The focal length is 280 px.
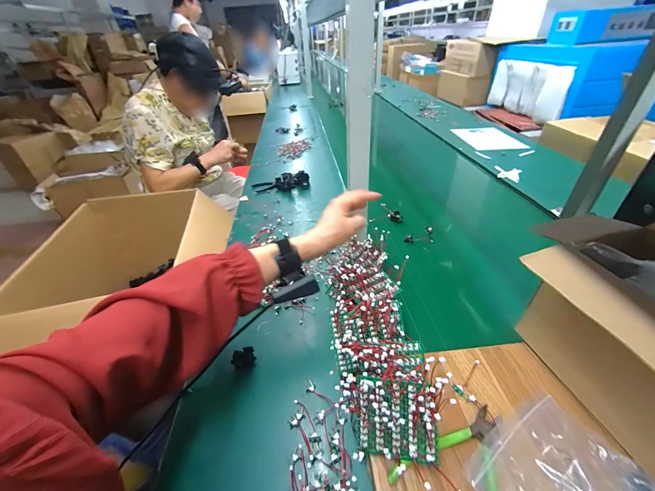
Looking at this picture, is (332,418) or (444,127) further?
(444,127)

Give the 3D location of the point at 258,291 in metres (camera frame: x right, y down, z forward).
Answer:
(-0.094, 0.063, 0.384)

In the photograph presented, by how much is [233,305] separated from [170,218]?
2.764 ft

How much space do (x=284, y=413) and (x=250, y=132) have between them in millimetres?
2439

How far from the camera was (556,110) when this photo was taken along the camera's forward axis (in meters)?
1.559

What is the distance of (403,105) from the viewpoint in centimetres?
179.9

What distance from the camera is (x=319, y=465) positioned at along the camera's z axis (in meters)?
0.339

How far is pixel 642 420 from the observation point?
31.1cm

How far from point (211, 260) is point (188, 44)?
37.86 inches

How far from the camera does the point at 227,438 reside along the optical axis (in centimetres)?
37.2

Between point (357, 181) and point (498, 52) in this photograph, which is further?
point (498, 52)

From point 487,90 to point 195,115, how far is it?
78.35 inches

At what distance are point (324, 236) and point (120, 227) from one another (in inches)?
36.66

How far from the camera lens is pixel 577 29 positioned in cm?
149.0

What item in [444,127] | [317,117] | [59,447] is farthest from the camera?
[317,117]

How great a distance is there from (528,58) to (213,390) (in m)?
2.320

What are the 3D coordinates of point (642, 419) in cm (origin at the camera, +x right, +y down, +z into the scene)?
(34.7, 19.1, 31.1)

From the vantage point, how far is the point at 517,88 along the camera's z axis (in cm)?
182.8

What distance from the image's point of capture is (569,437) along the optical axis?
31.7 cm

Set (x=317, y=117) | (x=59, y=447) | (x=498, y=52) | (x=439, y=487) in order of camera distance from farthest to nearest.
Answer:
(x=498, y=52)
(x=317, y=117)
(x=439, y=487)
(x=59, y=447)

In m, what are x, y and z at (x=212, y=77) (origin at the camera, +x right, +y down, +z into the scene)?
(-0.410, -0.598, 1.004)

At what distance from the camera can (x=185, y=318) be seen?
1.049ft

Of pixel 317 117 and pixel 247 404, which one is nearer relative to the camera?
pixel 247 404
